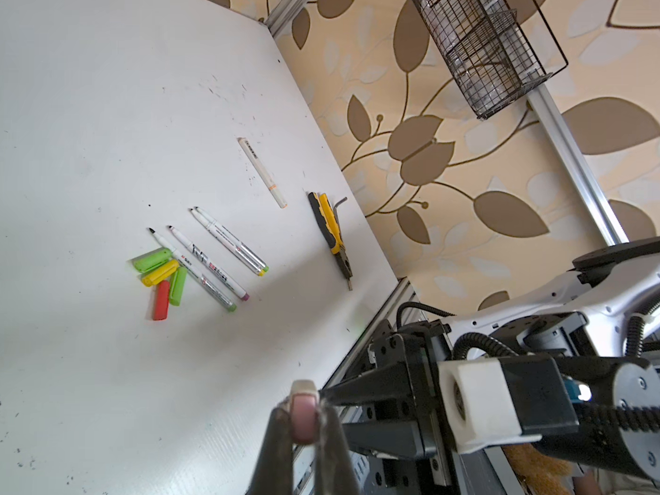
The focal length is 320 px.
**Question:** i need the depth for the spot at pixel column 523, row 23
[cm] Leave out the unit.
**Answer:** 61.8

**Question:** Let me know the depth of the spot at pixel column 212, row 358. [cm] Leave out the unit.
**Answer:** 35.2

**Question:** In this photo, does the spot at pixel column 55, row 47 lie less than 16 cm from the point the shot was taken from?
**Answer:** no

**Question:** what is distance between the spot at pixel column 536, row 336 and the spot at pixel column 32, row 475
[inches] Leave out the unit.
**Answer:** 16.4

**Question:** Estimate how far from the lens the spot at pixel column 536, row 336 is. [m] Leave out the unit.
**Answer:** 0.299

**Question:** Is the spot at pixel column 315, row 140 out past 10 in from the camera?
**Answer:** yes

